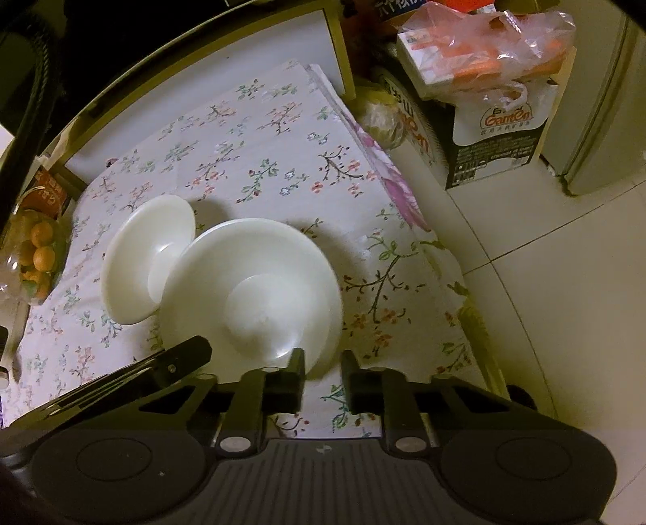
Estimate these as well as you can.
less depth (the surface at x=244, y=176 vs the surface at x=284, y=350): the surface at x=284, y=350
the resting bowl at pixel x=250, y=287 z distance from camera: 186 mm
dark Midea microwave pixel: not in view
